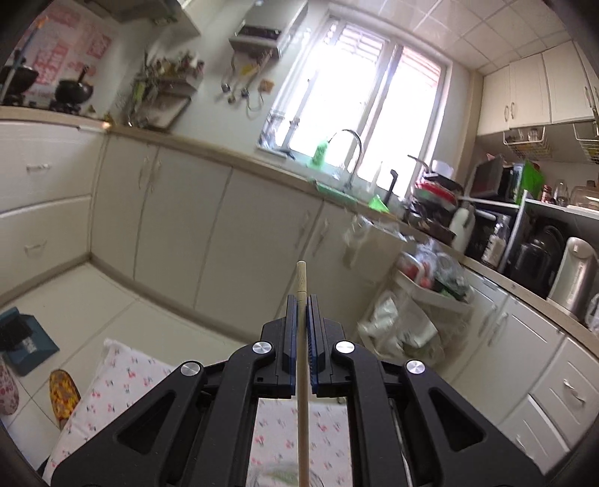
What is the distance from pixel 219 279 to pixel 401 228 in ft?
2.580

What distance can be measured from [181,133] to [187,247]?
2.834 ft

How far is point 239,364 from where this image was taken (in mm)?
65

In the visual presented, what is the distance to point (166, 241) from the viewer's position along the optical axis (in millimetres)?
906

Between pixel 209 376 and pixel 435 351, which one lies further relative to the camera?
pixel 435 351

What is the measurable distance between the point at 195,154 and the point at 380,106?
4.194 ft

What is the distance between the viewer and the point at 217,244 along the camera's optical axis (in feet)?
2.974

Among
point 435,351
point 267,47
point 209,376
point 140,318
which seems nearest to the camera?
point 209,376

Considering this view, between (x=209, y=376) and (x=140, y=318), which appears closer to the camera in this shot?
(x=209, y=376)

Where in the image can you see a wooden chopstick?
(301, 277)

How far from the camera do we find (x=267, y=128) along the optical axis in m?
1.327

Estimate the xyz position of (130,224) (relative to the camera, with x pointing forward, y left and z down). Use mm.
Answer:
(885, 799, -91)

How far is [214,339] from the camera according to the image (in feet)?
3.151

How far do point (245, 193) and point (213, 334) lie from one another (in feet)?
2.181

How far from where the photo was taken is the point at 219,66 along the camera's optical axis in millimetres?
1149

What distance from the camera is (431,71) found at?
1.241 metres

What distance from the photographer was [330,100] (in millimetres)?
1344

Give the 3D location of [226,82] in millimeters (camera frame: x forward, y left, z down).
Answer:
(1190, 469, -1051)
